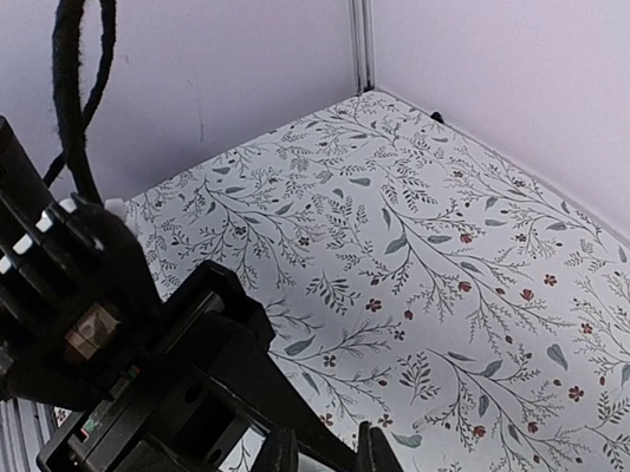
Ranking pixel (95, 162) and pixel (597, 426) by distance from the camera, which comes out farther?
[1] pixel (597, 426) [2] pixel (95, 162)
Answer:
[2]
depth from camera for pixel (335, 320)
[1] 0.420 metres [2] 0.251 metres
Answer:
[1]
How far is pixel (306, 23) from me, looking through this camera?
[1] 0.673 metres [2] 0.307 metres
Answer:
[1]
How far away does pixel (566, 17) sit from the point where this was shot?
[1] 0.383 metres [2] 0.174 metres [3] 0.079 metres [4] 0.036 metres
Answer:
[1]
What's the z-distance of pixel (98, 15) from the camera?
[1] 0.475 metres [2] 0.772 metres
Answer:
[1]
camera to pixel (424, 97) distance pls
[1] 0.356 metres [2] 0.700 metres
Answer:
[2]
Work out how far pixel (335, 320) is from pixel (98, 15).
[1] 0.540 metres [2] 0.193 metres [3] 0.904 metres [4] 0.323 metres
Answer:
[1]
